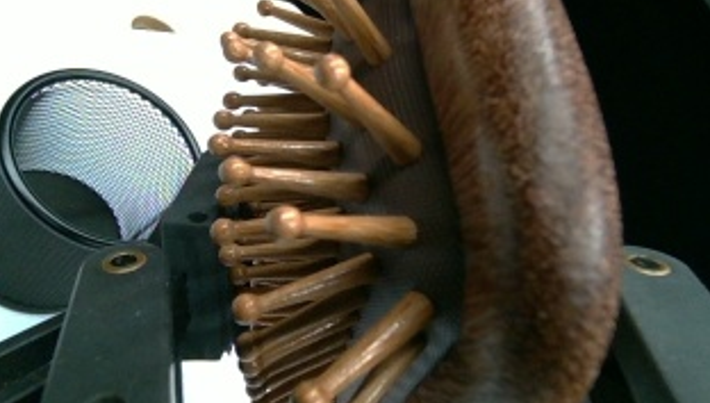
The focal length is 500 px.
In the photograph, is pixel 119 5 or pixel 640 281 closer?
pixel 640 281

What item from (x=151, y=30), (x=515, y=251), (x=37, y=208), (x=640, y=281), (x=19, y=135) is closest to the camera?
(x=515, y=251)

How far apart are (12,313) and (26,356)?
0.699 ft

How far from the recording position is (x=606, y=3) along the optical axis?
42.83 inches

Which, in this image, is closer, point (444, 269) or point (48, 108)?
point (444, 269)

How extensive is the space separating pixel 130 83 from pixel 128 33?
0.177 metres

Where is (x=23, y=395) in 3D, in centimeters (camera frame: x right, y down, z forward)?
(-4.4, 2.6, 6.4)

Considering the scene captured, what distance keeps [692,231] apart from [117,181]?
122.5cm

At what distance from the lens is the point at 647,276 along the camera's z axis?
0.078m

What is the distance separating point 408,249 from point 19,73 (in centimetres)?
32.6

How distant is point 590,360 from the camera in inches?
2.12

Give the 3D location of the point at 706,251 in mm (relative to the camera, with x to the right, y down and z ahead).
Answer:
(763, 108, 1123)

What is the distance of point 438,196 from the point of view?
6.5cm

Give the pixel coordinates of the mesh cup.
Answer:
(85,176)

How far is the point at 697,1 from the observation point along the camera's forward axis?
1.012 m

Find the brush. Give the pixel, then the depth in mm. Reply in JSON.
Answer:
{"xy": [510, 169], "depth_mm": 53}

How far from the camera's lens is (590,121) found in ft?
0.177

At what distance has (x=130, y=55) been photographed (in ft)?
1.196

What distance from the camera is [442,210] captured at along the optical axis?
2.54 inches
